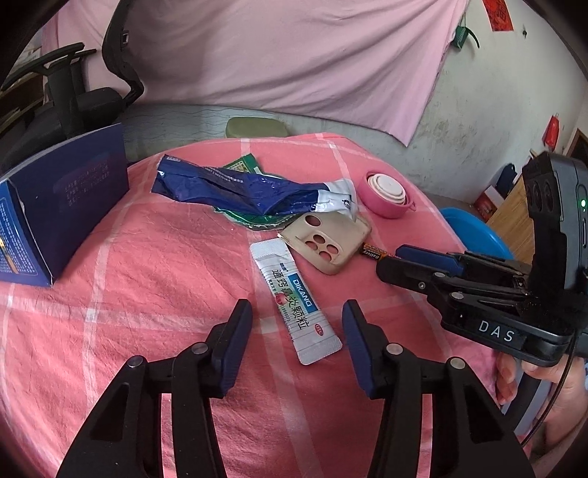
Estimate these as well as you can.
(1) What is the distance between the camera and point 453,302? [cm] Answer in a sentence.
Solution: From the viewpoint of this photo, point 453,302 is 8.4 cm away.
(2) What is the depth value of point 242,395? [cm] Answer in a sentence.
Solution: The distance from the camera to point 242,395 is 8.0 cm.
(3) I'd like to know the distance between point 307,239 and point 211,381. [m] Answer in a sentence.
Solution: In the real scene, point 307,239 and point 211,381 are separated by 0.110 m, point to point.
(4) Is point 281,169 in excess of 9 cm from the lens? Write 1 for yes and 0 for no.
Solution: 1
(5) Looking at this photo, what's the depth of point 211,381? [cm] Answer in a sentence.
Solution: The range from the camera to point 211,381 is 6.1 cm.
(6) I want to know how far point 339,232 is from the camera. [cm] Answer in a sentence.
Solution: The range from the camera to point 339,232 is 16.3 cm.
